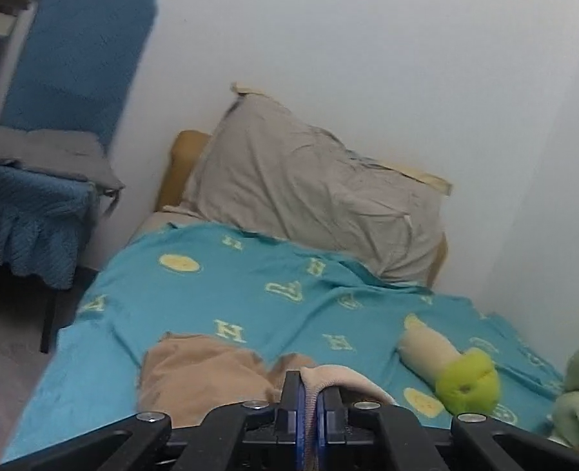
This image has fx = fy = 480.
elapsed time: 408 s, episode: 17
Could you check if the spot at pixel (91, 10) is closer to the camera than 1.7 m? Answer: yes
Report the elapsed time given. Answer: 408 s
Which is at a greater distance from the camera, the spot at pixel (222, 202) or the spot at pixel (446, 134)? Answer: spot at pixel (446, 134)
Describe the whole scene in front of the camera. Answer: A bed with a patterned teal sheet stands against a plain pale wall, with a greyish cloth draped over its headboard. A crumpled tan cloth lies on the bed near the gripper, and a beige and lime-green soft-looking item sits to the right. At the left is a chair or similar piece of furniture with blue and grey fabric on it.
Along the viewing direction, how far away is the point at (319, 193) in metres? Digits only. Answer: 1.185
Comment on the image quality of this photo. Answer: The photo is somewhat soft and lacking in fine detail, but the main objects are still easy to make out.
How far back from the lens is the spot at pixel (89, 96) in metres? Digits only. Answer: 1.232
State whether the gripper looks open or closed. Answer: The gripper looks closed, with its fingers together around a bit of tan fabric.
